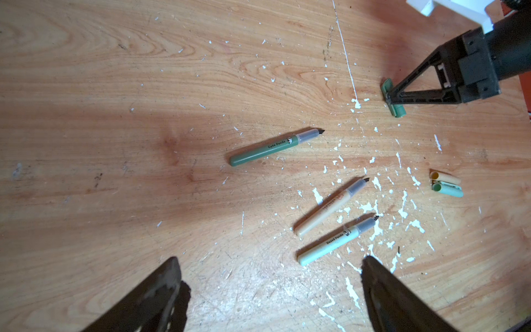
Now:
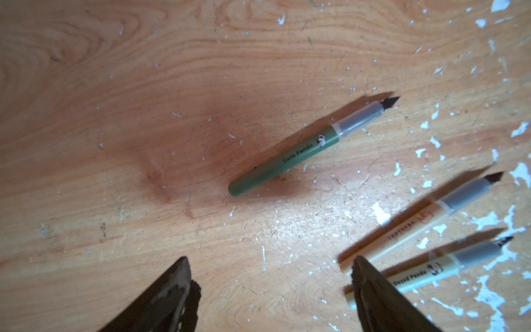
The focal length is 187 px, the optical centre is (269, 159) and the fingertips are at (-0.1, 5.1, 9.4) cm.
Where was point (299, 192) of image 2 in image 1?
[272, 174]
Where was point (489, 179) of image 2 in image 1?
[365, 180]
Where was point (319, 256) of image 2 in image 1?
[281, 224]
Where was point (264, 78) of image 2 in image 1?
[260, 103]
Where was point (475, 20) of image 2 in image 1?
[350, 109]
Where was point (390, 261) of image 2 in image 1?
[323, 231]
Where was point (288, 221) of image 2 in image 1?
[263, 193]
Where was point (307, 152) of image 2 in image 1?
[282, 146]
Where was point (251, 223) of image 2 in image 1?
[238, 192]
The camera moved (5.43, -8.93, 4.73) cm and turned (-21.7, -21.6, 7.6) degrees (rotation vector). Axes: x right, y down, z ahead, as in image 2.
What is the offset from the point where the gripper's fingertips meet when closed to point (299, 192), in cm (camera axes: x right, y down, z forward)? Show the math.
Match in image 1: (272, 174)
Lens distortion: small
With the camera's turn undone = (272, 174) rotated by (21.7, 21.6, -7.6) degrees = (346, 93)
Shift in y = 93 - 192 = -99 px
Pixels from centre = 93 - 159 = -66 px
Depth = (focal length * move down - pixels from centre * move ahead) / shift = (187 * (-8.93) - (-66) * 4.73) / (-99) = (-1669.91 - (-312.18)) / (-99) = -1357.73 / (-99) = 13.7 cm
Right of the camera = (x - centre x) * depth / focal length = (299 - 269) * 13.7 / 187 = 2.2 cm
Down from the camera = (y - centre y) * depth / focal length = (192 - 159) * 13.7 / 187 = 2.4 cm
From the fingertips = (right, down, depth) - fingertips = (2.2, 2.4, 13.7) - (-0.1, 5.1, 9.4) = (2.3, -2.7, 4.3) cm
If I closed now, would that point be between the fingertips? no
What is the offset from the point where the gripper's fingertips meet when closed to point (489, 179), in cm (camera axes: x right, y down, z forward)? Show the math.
Match in image 1: (365, 180)
Lens distortion: small
With the camera's turn undone = (365, 180) rotated by (21.7, 21.6, -7.6) degrees = (490, 76)
Shift in y = 76 - 179 = -103 px
Pixels from centre = 76 - 159 = -83 px
Depth = (focal length * move down - pixels from centre * move ahead) / shift = (187 * (-8.93) - (-83) * 4.73) / (-103) = (-1669.91 - (-392.59)) / (-103) = -1277.32 / (-103) = 12.4 cm
Right of the camera = (x - centre x) * depth / focal length = (489 - 269) * 12.4 / 187 = 14.6 cm
Down from the camera = (y - centre y) * depth / focal length = (179 - 159) * 12.4 / 187 = 1.3 cm
From the fingertips = (right, down, depth) - fingertips = (14.6, 1.3, 12.4) - (-0.1, 5.1, 9.4) = (14.7, -3.8, 3.0) cm
If I closed now, would that point be between the fingertips? no
